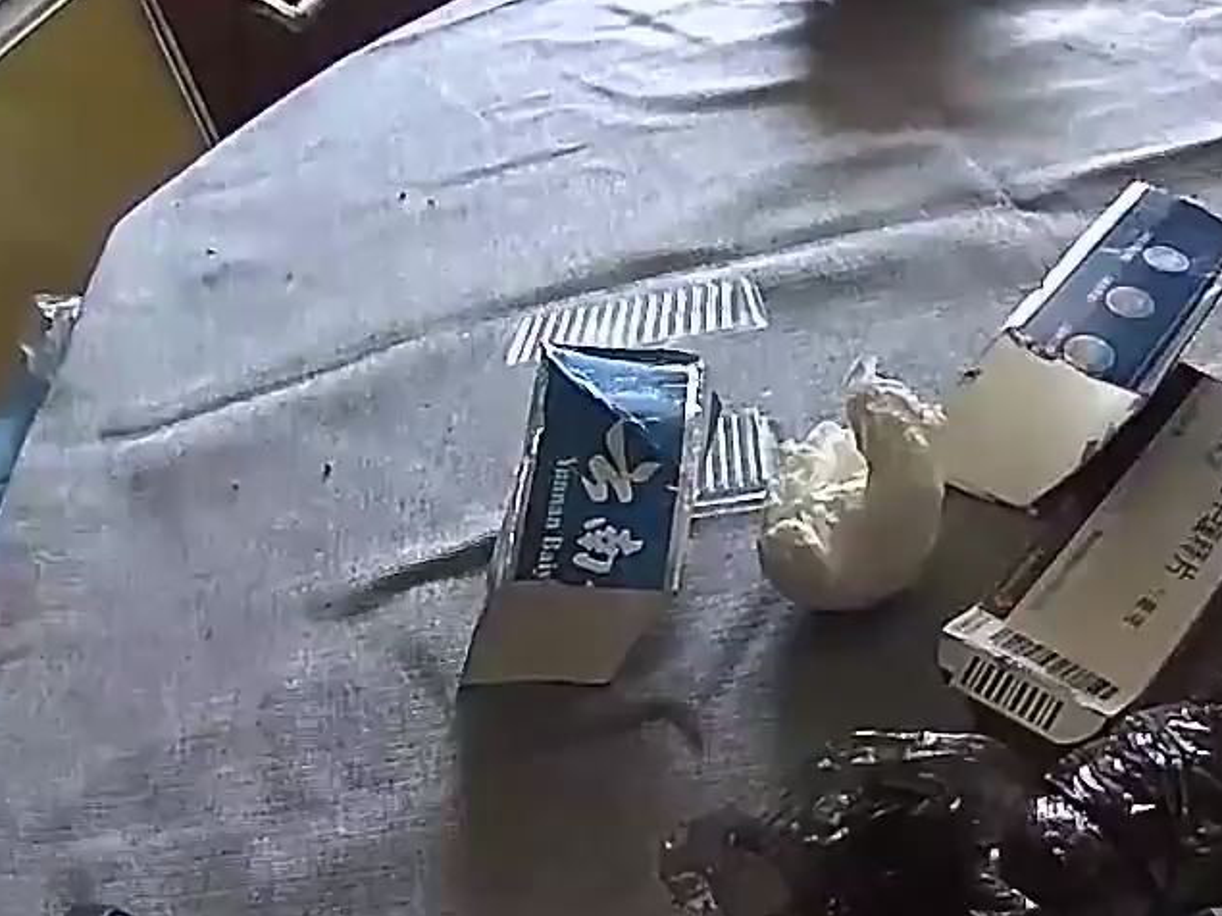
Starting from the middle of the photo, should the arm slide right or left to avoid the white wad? left
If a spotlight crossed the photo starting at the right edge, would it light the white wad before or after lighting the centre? before
